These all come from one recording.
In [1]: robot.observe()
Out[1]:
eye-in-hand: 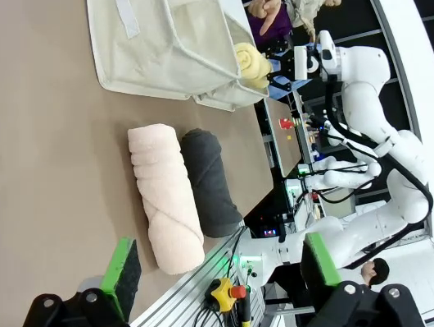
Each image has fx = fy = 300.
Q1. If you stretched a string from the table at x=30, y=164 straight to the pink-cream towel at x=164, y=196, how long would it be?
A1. Approximately 18.3 cm.

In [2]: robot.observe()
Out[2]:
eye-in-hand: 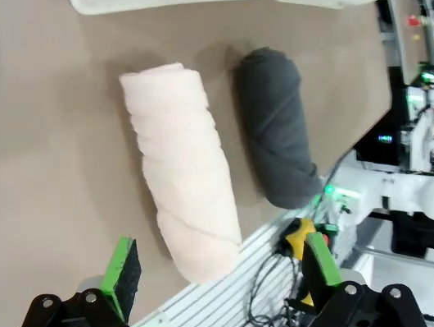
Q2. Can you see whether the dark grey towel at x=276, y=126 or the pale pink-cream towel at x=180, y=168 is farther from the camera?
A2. The dark grey towel is farther.

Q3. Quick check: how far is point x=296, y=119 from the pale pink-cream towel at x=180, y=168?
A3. Just about 17.3 cm.

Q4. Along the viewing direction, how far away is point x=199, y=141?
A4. I'd estimate 25.6 cm.

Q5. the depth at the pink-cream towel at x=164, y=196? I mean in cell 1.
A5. I'd estimate 39.8 cm.

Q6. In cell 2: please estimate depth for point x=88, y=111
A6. It's roughly 25.2 cm from the lens.

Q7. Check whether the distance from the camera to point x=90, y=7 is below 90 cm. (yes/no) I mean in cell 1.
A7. Yes.

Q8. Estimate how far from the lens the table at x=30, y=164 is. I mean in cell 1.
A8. Its depth is about 27.2 cm.

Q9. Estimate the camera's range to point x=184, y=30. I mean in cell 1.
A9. It's about 62.7 cm away.

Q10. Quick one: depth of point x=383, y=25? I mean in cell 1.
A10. 337.0 cm or so.

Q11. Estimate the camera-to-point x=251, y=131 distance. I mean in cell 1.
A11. Close to 108.5 cm.

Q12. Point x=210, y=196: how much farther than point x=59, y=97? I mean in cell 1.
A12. Estimated 21.2 cm.

